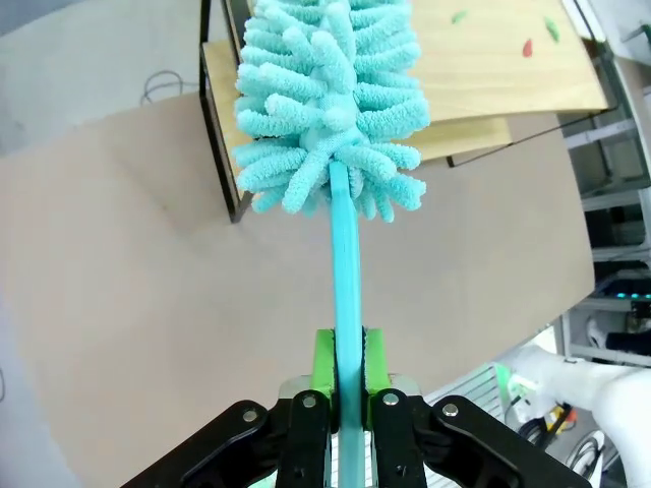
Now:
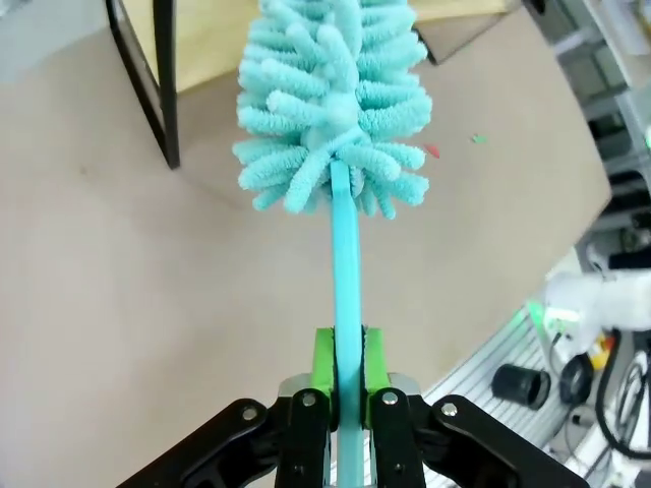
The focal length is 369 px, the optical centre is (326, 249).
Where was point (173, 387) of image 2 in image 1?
[203, 373]
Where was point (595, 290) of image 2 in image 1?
[555, 367]
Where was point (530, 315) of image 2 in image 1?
[496, 377]
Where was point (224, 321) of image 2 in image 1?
[249, 335]
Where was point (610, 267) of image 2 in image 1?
[606, 345]
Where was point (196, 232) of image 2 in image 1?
[242, 270]
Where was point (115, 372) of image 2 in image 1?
[164, 354]
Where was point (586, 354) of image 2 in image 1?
[543, 419]
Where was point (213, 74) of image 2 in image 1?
hidden
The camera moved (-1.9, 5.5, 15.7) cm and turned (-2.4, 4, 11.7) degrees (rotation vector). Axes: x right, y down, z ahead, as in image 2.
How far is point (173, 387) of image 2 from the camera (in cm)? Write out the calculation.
Match in image 1: (203, 373)
Lens distortion: too large to triangulate
Depth by eye ≈ 34.1 cm
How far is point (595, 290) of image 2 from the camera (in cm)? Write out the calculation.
Match in image 1: (555, 367)
Lens distortion: too large to triangulate
Depth by eye ≈ 61.5 cm
